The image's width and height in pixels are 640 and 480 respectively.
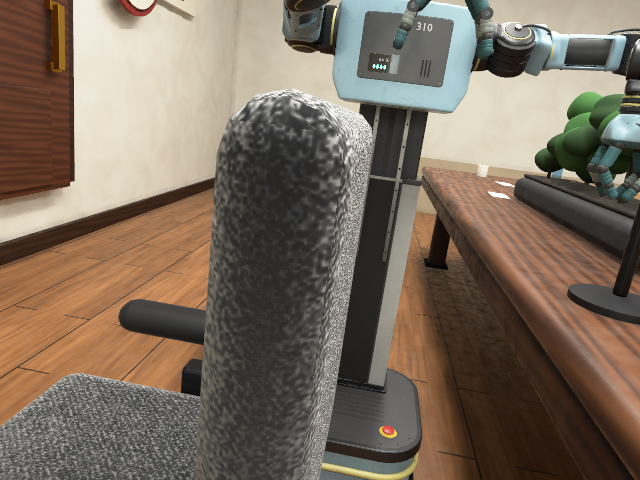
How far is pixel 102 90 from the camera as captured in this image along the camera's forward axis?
11.137 feet

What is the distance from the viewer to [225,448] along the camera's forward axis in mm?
318

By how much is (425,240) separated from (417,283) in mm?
1378

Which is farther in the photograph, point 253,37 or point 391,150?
point 253,37

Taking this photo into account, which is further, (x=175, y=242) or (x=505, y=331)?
(x=175, y=242)

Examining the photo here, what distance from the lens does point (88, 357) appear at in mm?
1879

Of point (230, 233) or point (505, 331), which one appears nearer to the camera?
point (230, 233)

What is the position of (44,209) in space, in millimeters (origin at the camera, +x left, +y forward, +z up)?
(1757, 2991, 195)

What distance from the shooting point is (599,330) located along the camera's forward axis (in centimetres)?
80.9

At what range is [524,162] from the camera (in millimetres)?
5781

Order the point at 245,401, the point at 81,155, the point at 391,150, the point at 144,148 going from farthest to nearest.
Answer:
the point at 144,148
the point at 81,155
the point at 391,150
the point at 245,401

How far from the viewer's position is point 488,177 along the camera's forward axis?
11.782 ft

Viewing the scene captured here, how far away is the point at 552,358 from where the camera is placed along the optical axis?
0.794 metres

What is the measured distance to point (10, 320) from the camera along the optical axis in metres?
2.085

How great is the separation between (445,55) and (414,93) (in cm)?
10.4

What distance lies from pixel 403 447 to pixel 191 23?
460.4cm

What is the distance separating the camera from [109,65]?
11.255 ft

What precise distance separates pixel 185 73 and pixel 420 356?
3.778 meters

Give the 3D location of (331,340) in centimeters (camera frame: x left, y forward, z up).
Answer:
(-0.9, 36.7, -7.9)

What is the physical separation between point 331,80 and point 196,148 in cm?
191.0

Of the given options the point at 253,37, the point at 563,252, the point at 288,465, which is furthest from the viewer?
the point at 253,37

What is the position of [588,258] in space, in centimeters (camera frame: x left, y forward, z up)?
(-76.5, 133.6, -5.3)

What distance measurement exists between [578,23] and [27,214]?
19.104 ft
